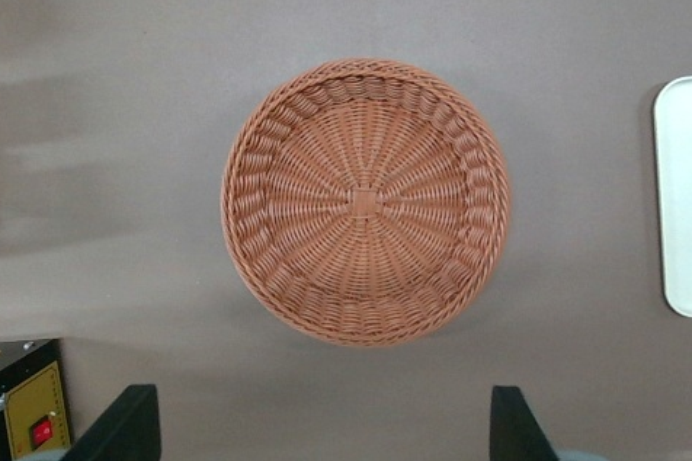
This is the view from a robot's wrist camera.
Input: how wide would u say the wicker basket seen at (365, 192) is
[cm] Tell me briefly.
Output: 28.9 centimeters, roughly.
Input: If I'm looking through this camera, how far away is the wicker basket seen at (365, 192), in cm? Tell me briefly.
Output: The wicker basket seen at (365, 192) sits about 61.2 centimeters away.
